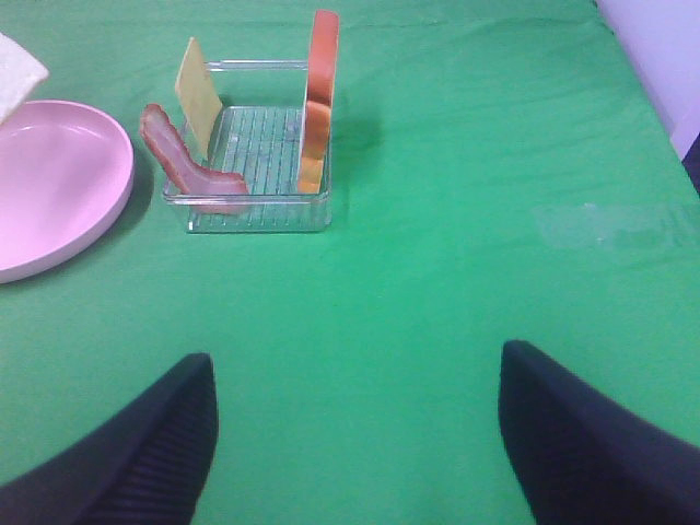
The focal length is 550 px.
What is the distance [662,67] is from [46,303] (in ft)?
2.04

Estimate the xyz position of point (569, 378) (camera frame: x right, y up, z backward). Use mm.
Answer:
(39, -24, -99)

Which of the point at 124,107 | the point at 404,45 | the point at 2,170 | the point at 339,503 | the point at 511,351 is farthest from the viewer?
the point at 404,45

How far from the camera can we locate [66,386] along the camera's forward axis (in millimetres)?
373

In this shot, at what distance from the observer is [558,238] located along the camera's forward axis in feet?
1.48

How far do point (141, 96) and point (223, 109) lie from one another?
8.9 cm

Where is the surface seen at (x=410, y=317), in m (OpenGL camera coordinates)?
(0.045, -0.055, -0.405)

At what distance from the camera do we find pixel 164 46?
62.6 centimetres

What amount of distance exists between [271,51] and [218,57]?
60 mm

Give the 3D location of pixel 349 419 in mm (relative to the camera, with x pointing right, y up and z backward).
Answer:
(0, -115, -358)

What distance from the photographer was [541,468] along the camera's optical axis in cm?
10.0

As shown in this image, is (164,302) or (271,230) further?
(271,230)

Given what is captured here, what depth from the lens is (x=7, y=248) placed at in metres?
0.43

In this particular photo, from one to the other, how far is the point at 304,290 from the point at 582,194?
26.0 cm

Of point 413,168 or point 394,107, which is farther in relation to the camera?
point 394,107

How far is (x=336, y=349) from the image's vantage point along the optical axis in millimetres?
390

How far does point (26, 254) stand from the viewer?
17.04 inches

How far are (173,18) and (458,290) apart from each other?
0.49m

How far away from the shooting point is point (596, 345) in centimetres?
39.2

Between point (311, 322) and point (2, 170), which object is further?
point (2, 170)

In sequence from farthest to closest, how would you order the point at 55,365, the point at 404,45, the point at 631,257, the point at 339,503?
the point at 404,45 > the point at 631,257 > the point at 55,365 > the point at 339,503

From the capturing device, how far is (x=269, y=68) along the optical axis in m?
0.55

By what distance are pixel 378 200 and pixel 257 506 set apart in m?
0.26
